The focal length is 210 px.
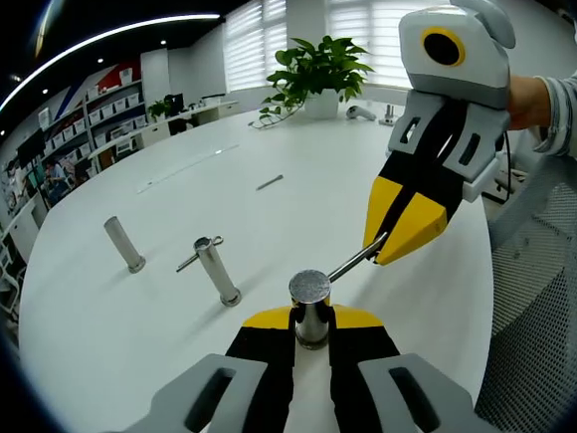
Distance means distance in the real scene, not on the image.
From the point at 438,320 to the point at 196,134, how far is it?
944 millimetres

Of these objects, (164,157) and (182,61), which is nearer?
(164,157)

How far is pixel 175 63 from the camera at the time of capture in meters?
3.576

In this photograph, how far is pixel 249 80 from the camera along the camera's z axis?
309.2cm

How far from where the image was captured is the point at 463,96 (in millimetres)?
81

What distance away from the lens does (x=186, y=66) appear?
3831mm

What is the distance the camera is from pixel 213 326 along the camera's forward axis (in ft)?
0.465

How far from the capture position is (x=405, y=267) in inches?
6.69

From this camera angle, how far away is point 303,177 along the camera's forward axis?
33.5 cm

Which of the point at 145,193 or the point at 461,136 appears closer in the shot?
the point at 461,136

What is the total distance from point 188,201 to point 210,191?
40 mm

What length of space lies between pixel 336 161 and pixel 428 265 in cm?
26.8

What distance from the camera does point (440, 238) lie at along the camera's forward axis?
0.192 m

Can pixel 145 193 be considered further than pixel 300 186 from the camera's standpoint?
Yes

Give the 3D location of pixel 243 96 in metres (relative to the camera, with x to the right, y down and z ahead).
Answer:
(-0.861, -2.156, 3.305)

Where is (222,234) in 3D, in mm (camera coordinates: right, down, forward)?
(-77, 20, 235)

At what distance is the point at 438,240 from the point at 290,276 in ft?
0.542

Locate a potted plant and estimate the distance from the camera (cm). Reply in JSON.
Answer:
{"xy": [319, 67], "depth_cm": 61.5}
